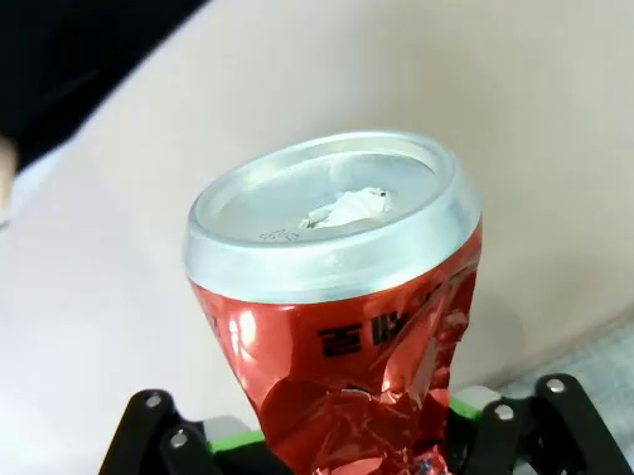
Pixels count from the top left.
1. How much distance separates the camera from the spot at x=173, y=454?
about 9.5 cm
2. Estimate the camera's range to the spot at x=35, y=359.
about 34.5 cm
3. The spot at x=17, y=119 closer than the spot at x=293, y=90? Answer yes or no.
no
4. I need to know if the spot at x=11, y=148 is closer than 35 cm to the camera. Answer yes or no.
yes
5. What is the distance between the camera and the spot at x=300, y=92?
about 20.1 cm
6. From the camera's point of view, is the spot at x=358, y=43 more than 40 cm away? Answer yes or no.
no
